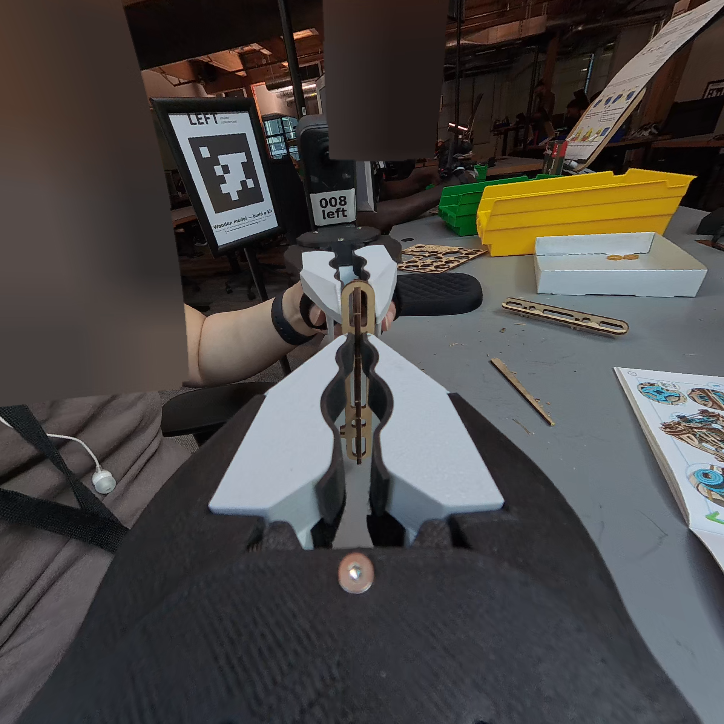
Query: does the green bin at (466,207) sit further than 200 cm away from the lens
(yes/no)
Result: No.
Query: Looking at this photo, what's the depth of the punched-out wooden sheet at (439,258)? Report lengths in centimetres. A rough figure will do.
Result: About 62 cm.
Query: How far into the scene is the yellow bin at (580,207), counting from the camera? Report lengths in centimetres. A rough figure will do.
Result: About 51 cm.
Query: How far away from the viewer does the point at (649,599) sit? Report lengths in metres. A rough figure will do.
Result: About 0.14 m.
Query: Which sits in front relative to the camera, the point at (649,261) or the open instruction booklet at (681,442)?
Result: The open instruction booklet at (681,442).
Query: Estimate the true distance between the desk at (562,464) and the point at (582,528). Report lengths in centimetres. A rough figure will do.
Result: About 18 cm.
